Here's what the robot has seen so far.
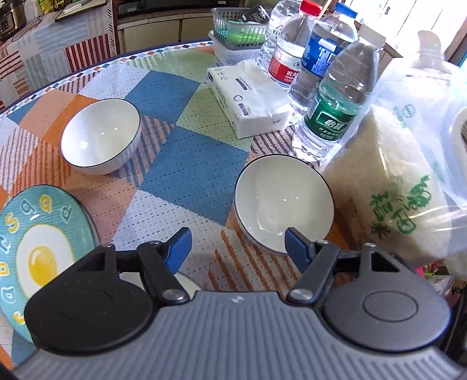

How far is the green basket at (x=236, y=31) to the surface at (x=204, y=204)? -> Roughly 329 mm.
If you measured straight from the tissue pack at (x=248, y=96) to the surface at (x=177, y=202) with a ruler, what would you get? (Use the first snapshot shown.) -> It comes to 187 mm.
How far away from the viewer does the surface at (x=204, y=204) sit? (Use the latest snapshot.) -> Approximately 278 mm.
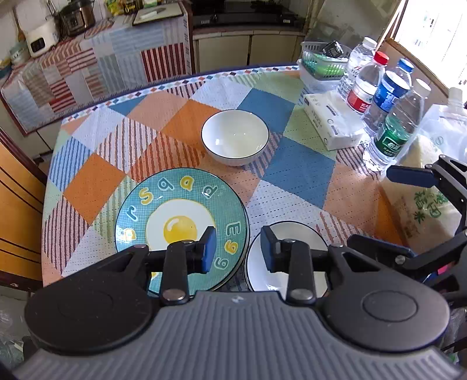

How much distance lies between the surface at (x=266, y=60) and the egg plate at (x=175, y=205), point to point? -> ~1338 mm
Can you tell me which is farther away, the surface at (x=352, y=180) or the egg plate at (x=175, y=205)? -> My answer is the surface at (x=352, y=180).
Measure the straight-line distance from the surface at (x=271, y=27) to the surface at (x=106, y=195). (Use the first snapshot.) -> It's about 384 mm.
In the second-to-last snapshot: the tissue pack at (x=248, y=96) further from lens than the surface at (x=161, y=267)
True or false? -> True
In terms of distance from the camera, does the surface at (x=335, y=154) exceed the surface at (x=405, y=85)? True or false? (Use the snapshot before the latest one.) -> True
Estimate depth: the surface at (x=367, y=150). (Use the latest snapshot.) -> Depth: 408 mm.
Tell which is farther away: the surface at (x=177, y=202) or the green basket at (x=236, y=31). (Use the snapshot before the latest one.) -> That's the green basket at (x=236, y=31).
